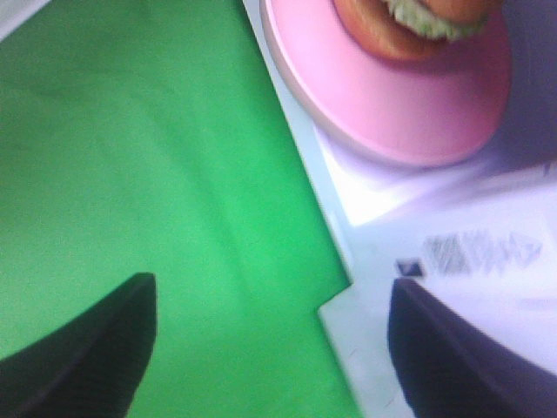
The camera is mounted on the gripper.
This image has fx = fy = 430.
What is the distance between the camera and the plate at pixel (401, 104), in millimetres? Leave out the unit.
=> 304
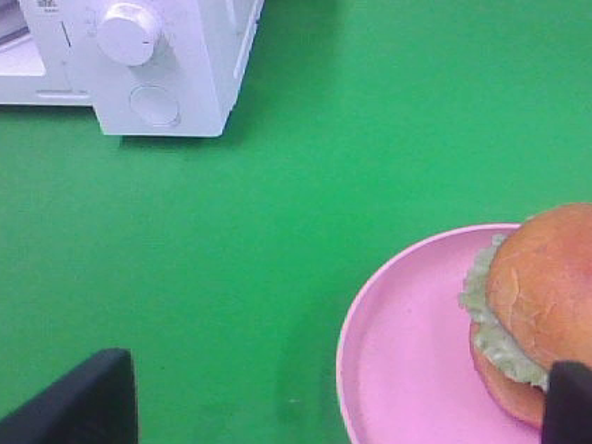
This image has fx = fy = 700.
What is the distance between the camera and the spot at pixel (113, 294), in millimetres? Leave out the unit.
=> 461
